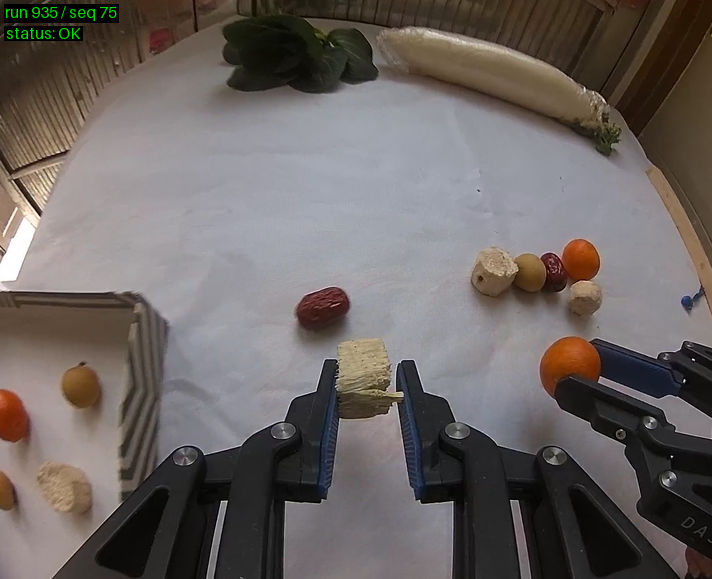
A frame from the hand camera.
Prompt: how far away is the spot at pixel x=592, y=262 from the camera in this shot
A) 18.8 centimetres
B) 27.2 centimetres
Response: A) 18.8 centimetres

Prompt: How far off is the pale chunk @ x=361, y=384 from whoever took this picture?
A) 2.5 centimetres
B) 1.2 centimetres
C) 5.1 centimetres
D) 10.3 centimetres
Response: D) 10.3 centimetres

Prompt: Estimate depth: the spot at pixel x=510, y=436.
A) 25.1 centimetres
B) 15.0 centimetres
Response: B) 15.0 centimetres

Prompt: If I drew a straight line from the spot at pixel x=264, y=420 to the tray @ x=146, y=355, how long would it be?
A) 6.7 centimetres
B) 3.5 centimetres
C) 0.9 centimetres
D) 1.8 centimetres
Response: A) 6.7 centimetres

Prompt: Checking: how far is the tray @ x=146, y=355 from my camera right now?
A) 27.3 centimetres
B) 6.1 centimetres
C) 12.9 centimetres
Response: C) 12.9 centimetres

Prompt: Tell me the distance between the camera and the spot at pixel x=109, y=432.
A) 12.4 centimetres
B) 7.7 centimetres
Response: A) 12.4 centimetres

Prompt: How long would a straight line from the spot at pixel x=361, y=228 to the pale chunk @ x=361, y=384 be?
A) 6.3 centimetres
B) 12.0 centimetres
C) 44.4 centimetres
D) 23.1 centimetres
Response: B) 12.0 centimetres

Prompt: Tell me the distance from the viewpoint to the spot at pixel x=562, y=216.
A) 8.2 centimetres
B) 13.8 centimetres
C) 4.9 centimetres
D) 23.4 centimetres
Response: D) 23.4 centimetres

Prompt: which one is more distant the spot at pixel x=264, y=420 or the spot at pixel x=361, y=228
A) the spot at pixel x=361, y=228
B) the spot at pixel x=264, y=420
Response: A) the spot at pixel x=361, y=228

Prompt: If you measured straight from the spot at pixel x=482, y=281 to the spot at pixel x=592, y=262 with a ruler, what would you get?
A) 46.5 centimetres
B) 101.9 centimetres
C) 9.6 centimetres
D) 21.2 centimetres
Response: C) 9.6 centimetres

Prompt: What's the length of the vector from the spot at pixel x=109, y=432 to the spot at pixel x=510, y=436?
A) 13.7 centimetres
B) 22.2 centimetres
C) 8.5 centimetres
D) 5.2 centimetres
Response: B) 22.2 centimetres

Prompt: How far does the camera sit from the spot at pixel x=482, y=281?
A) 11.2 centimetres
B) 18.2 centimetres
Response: B) 18.2 centimetres

